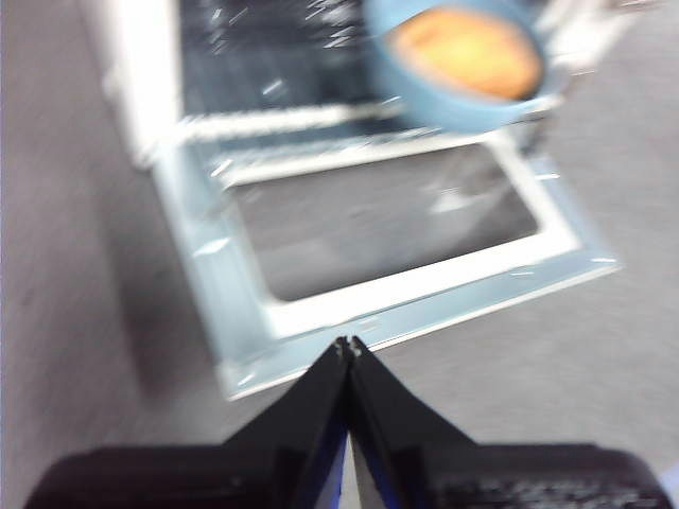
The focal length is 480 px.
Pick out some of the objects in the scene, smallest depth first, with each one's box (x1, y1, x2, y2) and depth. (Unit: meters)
1. blue bowl: [364, 0, 563, 134], 0.311 m
2. orange bread: [389, 7, 542, 100], 0.333 m

